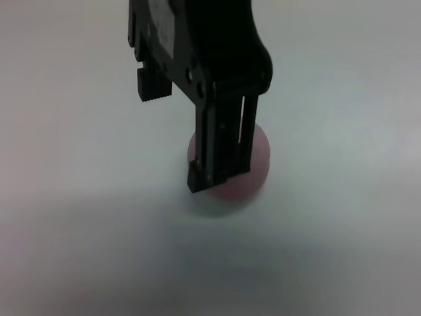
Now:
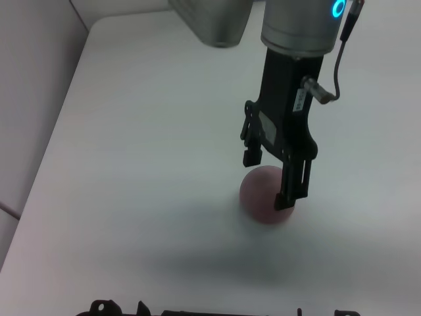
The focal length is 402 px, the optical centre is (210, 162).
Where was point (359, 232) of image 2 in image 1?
[361, 199]
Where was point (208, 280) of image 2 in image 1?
[162, 281]
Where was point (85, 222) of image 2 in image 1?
out of view
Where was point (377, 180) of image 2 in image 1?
[383, 122]
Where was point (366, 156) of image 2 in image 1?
[368, 89]
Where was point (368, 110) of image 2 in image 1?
[367, 21]
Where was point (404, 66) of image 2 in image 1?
out of view
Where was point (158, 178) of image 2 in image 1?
[78, 143]
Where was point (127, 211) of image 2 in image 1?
[40, 195]
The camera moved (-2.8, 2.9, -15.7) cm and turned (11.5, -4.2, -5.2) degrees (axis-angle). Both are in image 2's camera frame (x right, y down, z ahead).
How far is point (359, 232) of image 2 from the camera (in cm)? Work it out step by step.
Same point in image 1: (361, 199)
Lens distortion: small
Corrected for the turn = (361, 199) rotated by (-11.5, 4.2, 5.2) degrees = (395, 302)
Disparity in y = 302 − 232 = 70 px
Pixels from centre = 302 − 162 = 140 px
Depth = (focal length × move down − pixels from centre × move ahead) / disparity = (402 × 2.9 − 140 × (-15.7)) / 70 = (1165.8 − (-2198)) / 70 = 3363.8 / 70 = 48.1 cm
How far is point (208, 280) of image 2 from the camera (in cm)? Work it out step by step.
Same point in image 1: (162, 281)
Lens distortion: small
Corrected for the turn = (162, 281) rotated by (-11.5, 4.2, 5.2) degrees = (174, 370)
Disparity in y = 370 − 280 = 90 px
Pixels from centre = 370 − 162 = 208 px
Depth = (focal length × move down − pixels from centre × move ahead) / disparity = (402 × 2.9 − 208 × (-15.7)) / 90 = (1165.8 − (-3265.6)) / 90 = 4431.4 / 90 = 49.2 cm
